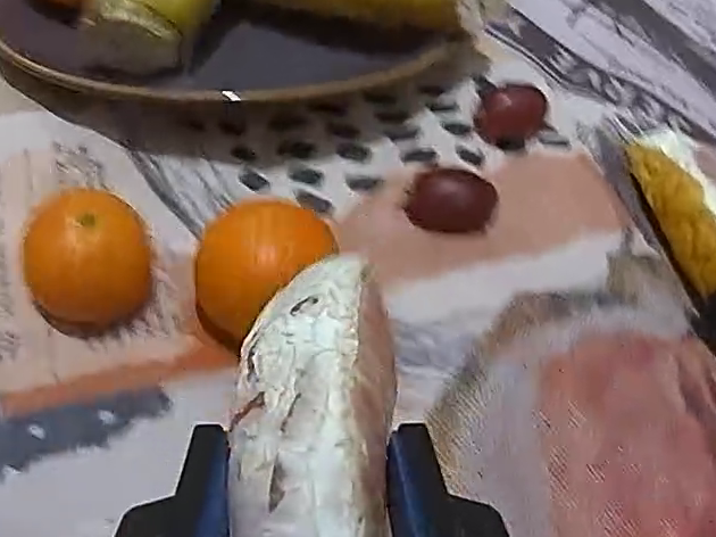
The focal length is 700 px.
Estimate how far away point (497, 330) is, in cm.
18.4
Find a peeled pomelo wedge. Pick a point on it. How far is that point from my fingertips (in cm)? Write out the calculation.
Where the fingertips would meet: at (315, 452), depth ≈ 13.1 cm
Peeled pomelo wedge: at (315, 481), depth ≈ 10.1 cm
Forward = object depth - fingertip depth = 10.1 - 13.1 = -3.0 cm
Right of the fingertips ≈ 0.0 cm
Down from the fingertips ≈ -0.3 cm
Total distance = √(forward² + right² + down²) = √((-3.0)² + 0.0² + (-0.3)²) = 3.0 cm
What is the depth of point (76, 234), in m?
0.158
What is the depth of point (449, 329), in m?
0.183
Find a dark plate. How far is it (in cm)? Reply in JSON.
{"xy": [269, 66], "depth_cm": 23.3}
